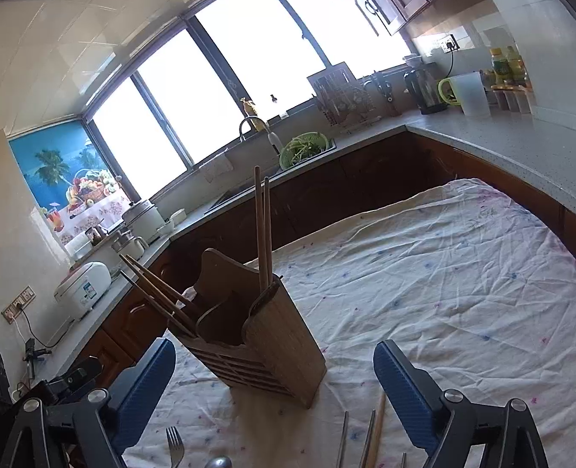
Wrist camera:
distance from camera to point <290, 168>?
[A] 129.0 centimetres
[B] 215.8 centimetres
A
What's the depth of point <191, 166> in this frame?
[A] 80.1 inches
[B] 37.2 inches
A
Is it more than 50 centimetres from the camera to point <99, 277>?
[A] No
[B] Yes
B
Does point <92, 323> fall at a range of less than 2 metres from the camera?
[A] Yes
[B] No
A
